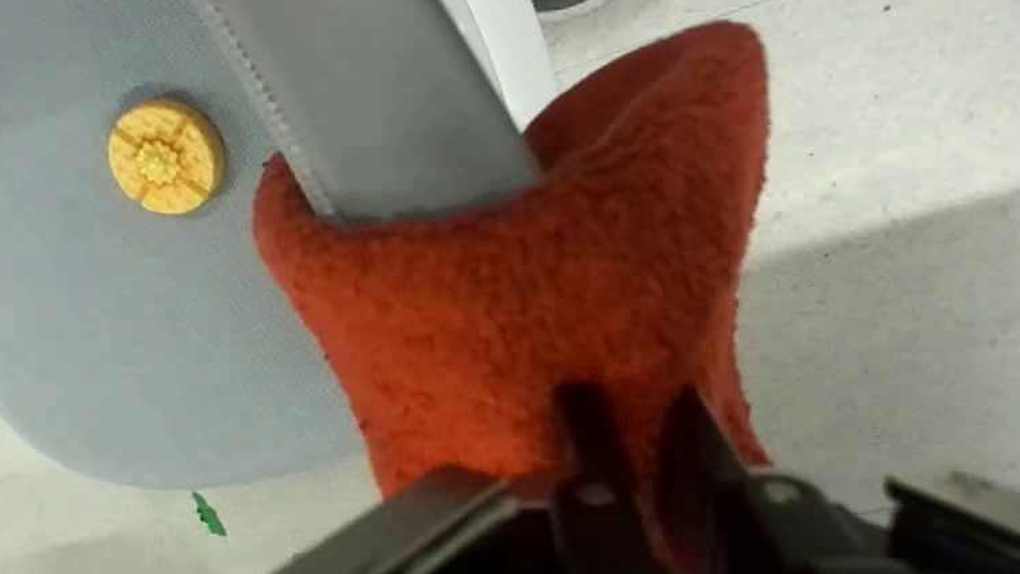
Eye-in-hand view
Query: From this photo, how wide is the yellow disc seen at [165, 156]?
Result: The physical width of the yellow disc seen at [165, 156] comes out to 7.8 cm.
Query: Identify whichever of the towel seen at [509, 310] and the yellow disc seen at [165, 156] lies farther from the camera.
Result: As for the towel seen at [509, 310] and the yellow disc seen at [165, 156], the farther away is the yellow disc.
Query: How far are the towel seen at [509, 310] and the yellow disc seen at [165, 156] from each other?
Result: The real-world distance between the towel seen at [509, 310] and the yellow disc seen at [165, 156] is approximately 54.1 cm.
